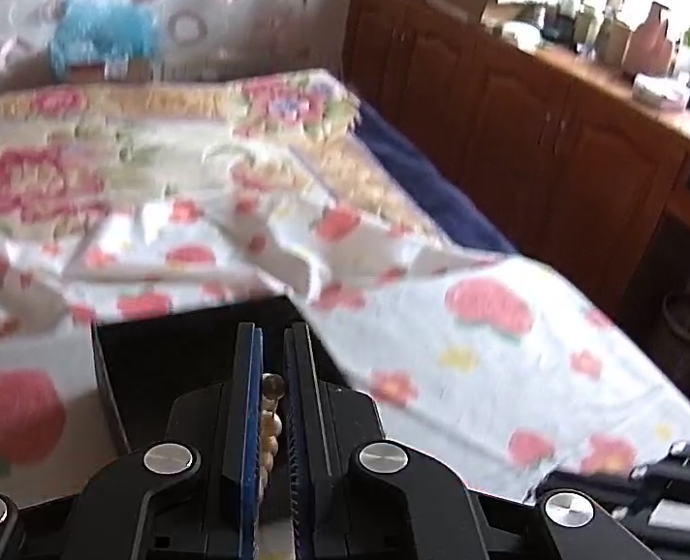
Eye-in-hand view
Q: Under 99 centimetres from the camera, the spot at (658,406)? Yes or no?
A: Yes.
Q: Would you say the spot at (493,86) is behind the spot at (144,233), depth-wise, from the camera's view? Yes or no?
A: Yes.
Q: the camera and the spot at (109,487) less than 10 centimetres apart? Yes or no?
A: Yes.
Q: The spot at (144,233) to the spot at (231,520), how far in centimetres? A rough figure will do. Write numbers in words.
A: Ninety-two centimetres.
